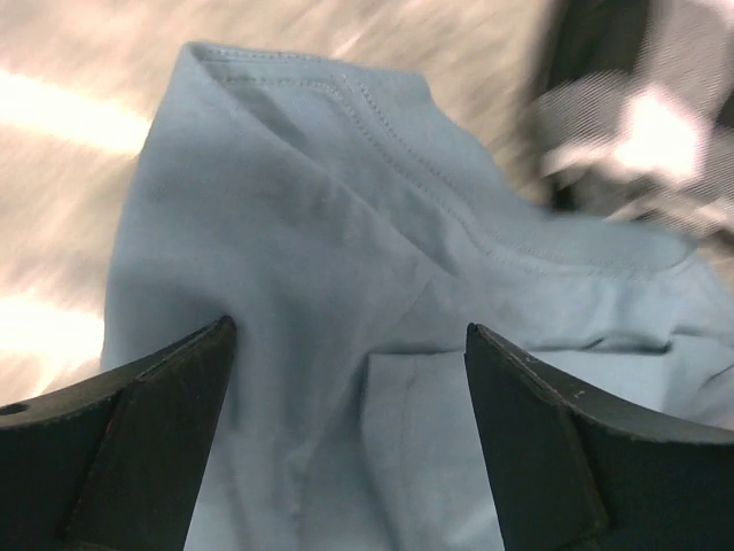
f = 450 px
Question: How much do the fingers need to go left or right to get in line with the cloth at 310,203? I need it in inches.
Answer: Estimate: 0.5 inches to the left.

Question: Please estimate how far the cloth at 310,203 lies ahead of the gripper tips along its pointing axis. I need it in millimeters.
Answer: About 34 millimeters, forward only.

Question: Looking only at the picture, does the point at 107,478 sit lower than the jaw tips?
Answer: Yes.

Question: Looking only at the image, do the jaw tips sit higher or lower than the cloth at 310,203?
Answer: The jaw tips are lower in the image.

